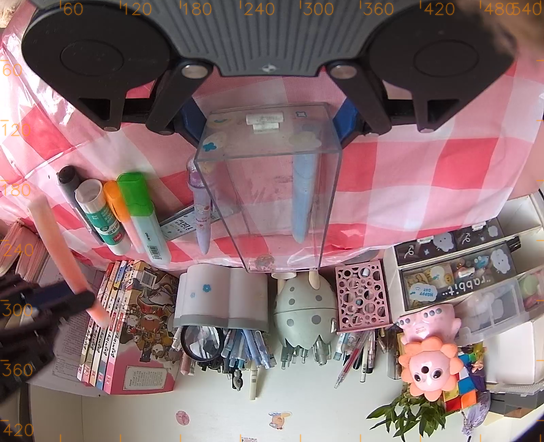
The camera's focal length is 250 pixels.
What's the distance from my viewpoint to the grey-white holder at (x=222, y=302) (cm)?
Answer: approximately 30.8cm
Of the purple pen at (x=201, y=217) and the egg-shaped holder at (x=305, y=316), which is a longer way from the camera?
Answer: the egg-shaped holder
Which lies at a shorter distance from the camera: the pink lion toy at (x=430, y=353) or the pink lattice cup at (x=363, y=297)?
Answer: the pink lion toy
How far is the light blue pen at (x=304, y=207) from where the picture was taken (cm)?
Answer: approximately 19.9cm
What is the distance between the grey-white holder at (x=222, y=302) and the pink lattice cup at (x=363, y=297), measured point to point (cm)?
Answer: approximately 19.1cm
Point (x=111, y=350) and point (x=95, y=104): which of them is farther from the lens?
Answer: point (x=111, y=350)
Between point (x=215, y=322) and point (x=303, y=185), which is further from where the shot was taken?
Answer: point (x=215, y=322)
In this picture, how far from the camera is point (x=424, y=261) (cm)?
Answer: approximately 22.8cm
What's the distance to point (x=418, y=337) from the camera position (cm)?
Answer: approximately 20.0cm
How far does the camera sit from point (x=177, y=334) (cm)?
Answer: approximately 31.2cm
